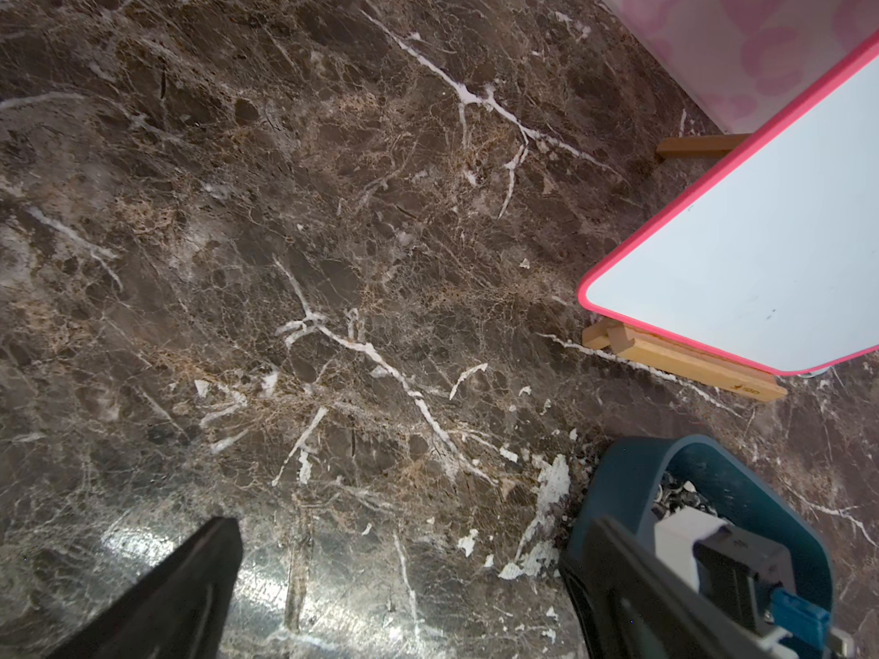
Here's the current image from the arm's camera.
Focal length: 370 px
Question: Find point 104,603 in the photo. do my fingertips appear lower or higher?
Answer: higher

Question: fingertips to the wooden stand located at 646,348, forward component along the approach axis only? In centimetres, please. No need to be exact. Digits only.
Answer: 18

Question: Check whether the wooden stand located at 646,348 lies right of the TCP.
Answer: yep

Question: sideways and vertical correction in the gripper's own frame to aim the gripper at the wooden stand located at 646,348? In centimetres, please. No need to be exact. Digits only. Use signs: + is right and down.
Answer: 18, 5

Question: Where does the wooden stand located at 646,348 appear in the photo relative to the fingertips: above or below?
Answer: above

